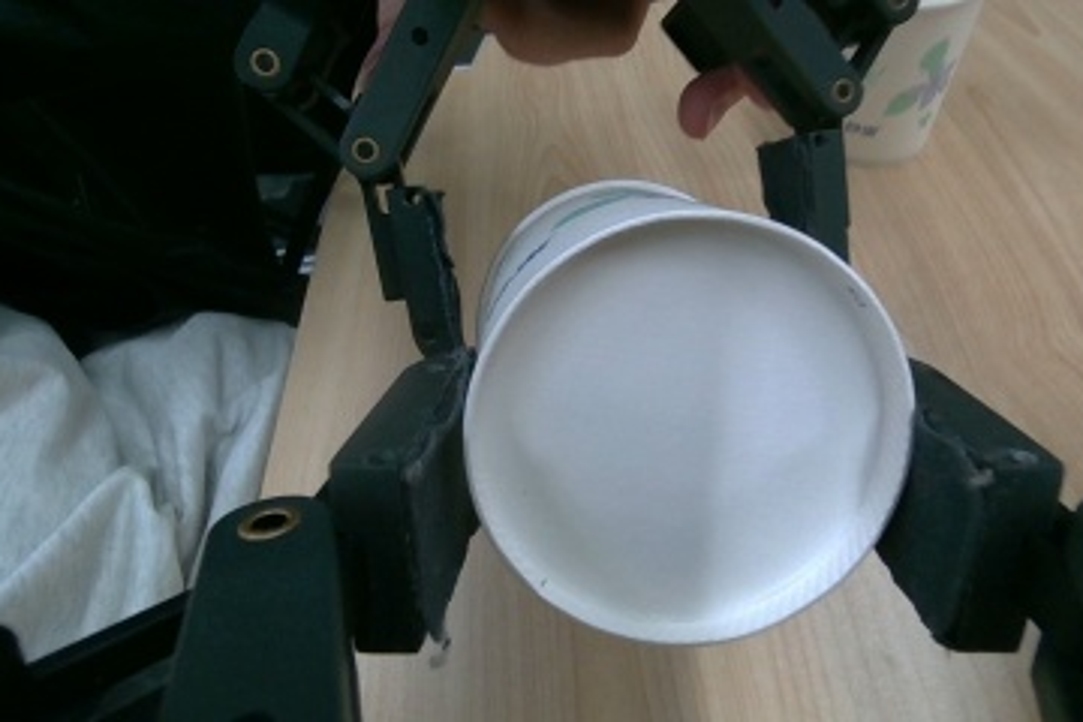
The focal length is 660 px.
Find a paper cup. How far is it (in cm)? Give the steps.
Pixel: (687, 413)
Edge pixels: (476, 370), (899, 476)
Size in the image = sqrt((899 - 476)^2 + (476 - 370)^2) = 436 px
Actual size: about 5.4 cm
Depth = focal length * actual size / size in the image = 660 * 5.4 / 436 = 8.2 cm
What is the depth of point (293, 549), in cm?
6.4
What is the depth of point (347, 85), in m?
0.132
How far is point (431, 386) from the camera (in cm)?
8.5
